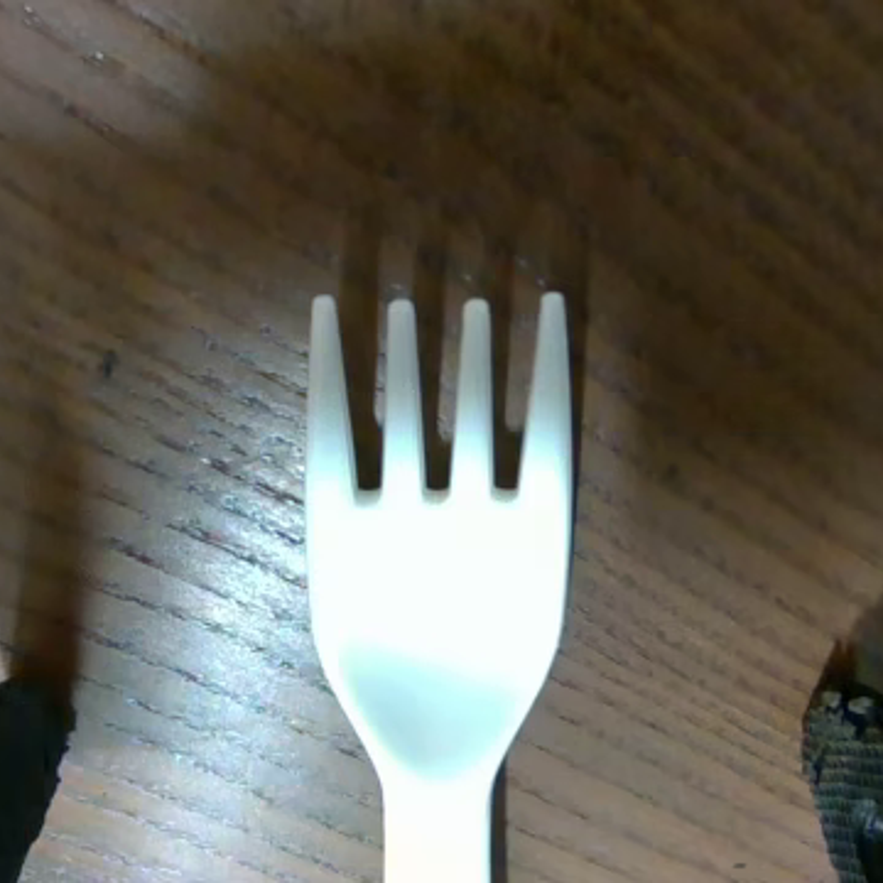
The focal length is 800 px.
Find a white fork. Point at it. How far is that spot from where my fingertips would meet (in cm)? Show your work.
Where the fingertips would meet: at (416, 725), depth ~ 9.5 cm
White fork: at (435, 562), depth ~ 7.8 cm
Forward = object depth - fingertip depth = 7.8 - 9.5 = -1.7 cm
Right of the fingertips ~ 0.2 cm
Down from the fingertips ~ -2.2 cm
Straight-line distance = sqrt(forward**2 + right**2 + down**2) = sqrt((-1.7)**2 + 0.2**2 + (-2.2)**2) = 2.8 cm
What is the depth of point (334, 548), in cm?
7.9
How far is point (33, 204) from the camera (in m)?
0.07
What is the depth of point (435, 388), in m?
0.07
